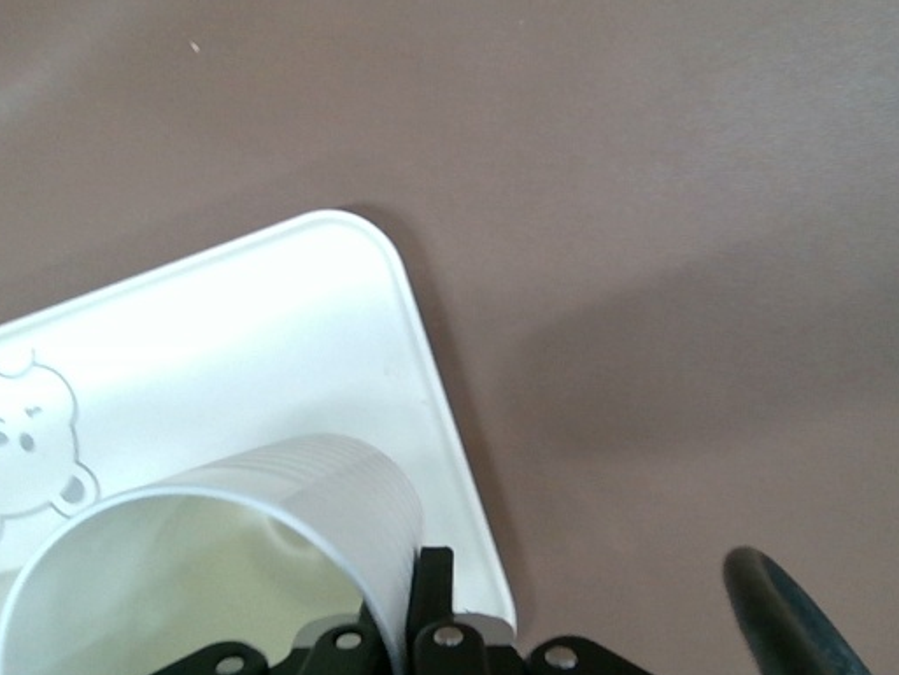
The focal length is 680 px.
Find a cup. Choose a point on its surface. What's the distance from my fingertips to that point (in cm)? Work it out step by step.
Where the fingertips would meet: pixel (413, 582), depth ≈ 16.4 cm
Cup: pixel (265, 542), depth ≈ 20.4 cm
Ahead = object depth − fingertip depth = 20.4 − 16.4 = 4.0 cm
Right of the fingertips ≈ -4.7 cm
Down from the fingertips ≈ 0.3 cm
Total distance = √(ahead² + right² + down²) = √(4.0² + (-4.7)² + 0.3²) = 6.2 cm
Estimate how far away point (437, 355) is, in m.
0.301
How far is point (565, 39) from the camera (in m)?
0.274
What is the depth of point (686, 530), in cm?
29.2
